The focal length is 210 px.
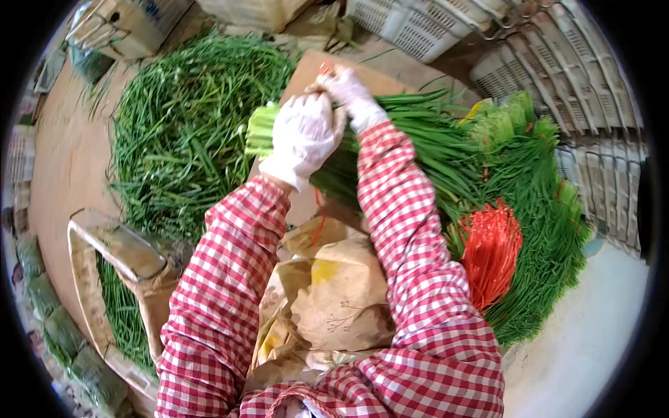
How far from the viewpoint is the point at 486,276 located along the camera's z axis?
0.434 m

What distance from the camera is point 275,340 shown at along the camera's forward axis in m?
0.343

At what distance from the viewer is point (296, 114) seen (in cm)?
26.0

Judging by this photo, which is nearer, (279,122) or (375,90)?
(279,122)

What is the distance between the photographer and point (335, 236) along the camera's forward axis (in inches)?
13.55

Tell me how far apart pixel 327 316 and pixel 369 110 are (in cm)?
27.5

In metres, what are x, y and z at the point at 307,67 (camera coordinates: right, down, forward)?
(-0.044, -0.299, 0.370)

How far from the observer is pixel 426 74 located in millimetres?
648

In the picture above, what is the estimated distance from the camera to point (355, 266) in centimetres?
26.5

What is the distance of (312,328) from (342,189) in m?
0.220

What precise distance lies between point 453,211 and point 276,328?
465 mm

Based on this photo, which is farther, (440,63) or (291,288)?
(440,63)

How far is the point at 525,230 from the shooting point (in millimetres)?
465

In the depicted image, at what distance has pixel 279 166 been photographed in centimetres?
25.1

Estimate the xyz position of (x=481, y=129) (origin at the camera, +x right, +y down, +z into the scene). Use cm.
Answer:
(47.0, -25.2, 49.4)

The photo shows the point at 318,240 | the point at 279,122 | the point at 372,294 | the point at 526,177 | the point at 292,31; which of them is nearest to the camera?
the point at 372,294

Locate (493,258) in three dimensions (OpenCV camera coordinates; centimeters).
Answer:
(43.5, 12.3, 43.0)

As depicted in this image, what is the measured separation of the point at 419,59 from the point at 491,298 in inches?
34.12

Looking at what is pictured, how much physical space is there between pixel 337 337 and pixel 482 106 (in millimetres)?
938

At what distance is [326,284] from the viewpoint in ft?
0.845

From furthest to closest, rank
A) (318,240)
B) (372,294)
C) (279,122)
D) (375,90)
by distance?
(375,90) → (318,240) → (279,122) → (372,294)

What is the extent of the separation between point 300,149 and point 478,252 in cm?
50.1

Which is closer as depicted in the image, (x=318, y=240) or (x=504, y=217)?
(x=318, y=240)
